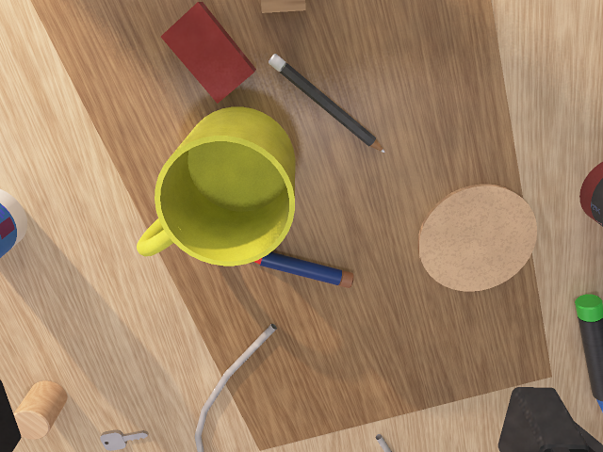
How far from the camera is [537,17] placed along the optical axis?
0.309m

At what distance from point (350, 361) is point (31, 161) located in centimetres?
28.6

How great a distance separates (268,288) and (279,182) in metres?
0.089

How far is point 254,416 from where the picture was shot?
440 millimetres

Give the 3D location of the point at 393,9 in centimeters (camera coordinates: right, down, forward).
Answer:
(5.7, -13.3, 30.6)

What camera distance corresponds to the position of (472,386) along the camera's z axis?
428 mm

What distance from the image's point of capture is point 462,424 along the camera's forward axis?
44.6 cm

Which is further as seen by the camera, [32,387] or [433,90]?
[32,387]

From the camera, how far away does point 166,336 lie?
405 millimetres

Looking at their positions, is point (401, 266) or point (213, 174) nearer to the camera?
point (213, 174)

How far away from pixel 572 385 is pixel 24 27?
498 millimetres

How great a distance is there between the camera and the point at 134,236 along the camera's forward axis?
1.207ft

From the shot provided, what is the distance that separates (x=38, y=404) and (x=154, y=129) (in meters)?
0.245

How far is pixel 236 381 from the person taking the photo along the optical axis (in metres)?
0.424

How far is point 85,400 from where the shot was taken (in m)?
0.431

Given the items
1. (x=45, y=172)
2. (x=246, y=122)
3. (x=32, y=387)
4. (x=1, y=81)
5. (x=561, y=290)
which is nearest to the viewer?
(x=246, y=122)

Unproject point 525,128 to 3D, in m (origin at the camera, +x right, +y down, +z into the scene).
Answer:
(0.152, -0.066, 0.337)
